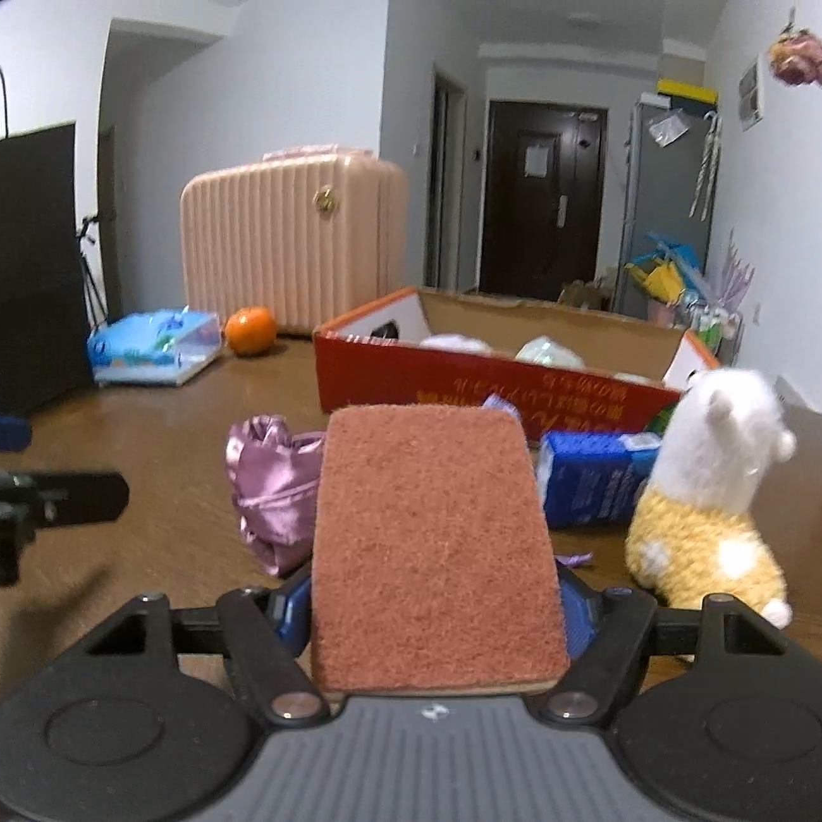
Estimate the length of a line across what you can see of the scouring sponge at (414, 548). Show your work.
Physical size ≈ 6.3 cm
Edges: (313, 550), (552, 547)
Size in the image = √((552 - 313)² + (550 - 547)²) = 239 px
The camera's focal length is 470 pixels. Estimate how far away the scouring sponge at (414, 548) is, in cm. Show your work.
Depth = focal length × physical size / size in the image = 470 × 6.3 / 239 = 12.4 cm
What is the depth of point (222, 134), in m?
2.499
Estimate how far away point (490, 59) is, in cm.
332.5
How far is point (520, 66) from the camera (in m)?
3.376
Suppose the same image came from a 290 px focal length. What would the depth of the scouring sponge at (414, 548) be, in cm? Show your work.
Depth = focal length × physical size / size in the image = 290 × 6.3 / 239 = 7.6 cm
